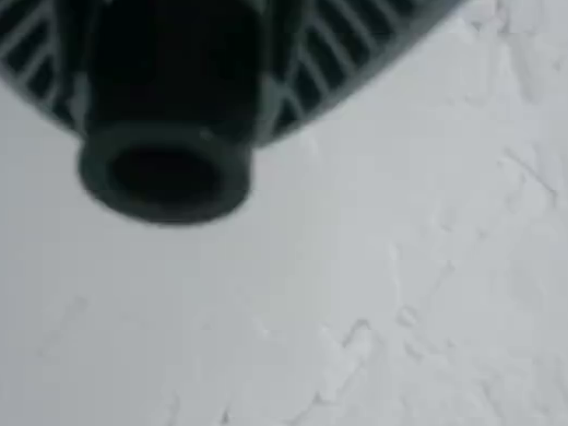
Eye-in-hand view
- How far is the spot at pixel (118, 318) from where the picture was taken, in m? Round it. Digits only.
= 0.19
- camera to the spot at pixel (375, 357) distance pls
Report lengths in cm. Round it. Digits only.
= 19
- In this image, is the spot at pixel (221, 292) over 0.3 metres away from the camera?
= No.
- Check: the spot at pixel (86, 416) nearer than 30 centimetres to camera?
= Yes.
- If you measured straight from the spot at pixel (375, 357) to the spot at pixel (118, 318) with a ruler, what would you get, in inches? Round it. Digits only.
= 4
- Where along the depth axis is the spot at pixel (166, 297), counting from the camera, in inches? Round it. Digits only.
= 8
